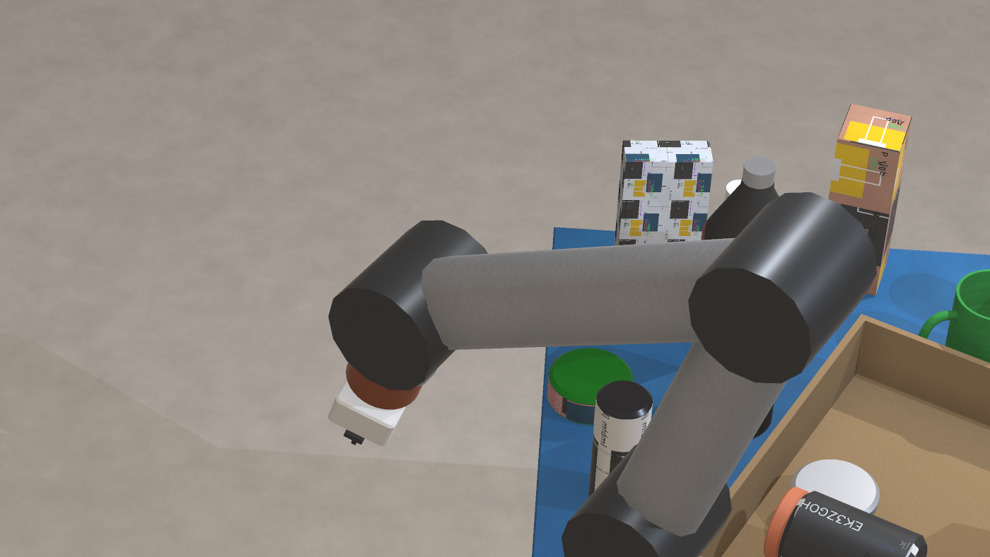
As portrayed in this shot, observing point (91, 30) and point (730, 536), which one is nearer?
point (730, 536)

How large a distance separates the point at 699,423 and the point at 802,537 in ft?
1.15

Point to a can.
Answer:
[583,382]

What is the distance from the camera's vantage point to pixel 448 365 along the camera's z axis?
12.783 ft

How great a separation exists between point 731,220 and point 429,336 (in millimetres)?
392

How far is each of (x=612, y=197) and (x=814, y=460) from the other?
1.80 metres

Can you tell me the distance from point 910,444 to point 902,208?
179.5 cm

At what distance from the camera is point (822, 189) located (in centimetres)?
427.9

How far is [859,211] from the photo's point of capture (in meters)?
2.62

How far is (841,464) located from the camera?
2418 millimetres

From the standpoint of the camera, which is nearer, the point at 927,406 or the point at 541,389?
the point at 927,406

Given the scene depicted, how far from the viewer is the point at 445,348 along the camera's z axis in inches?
83.27

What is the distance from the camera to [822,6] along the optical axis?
472.0 centimetres

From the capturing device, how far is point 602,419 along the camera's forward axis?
2337 mm

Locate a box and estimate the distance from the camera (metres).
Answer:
(871, 174), 2.584 metres

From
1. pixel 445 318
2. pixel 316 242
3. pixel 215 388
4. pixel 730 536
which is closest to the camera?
pixel 445 318

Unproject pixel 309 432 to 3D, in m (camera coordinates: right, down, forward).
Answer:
(-0.279, 0.232, 3.766)

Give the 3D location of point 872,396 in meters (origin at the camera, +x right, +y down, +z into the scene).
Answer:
(0.385, 0.120, 2.549)

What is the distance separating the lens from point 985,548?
2.39 metres
